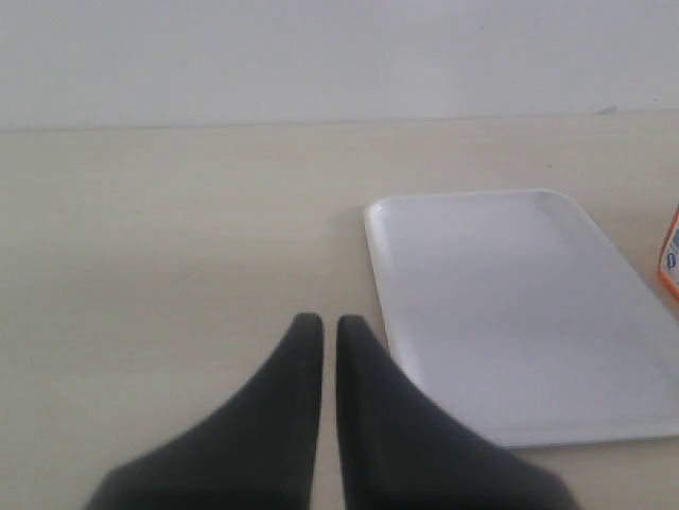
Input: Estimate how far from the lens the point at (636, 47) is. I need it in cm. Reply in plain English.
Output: 63.8 cm, roughly.
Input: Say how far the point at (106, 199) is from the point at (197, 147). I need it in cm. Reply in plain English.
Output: Around 13.8 cm, point to point.
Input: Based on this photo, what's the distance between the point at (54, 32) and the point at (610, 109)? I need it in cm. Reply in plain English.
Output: Somewhere around 69.7 cm.
